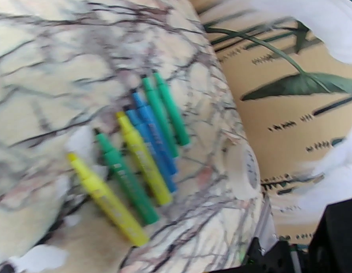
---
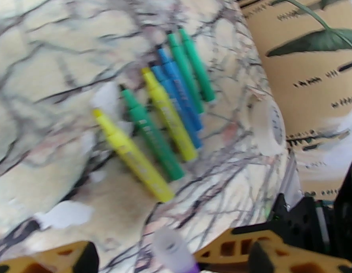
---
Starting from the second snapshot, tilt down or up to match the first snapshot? Up.
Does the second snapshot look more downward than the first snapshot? Yes.
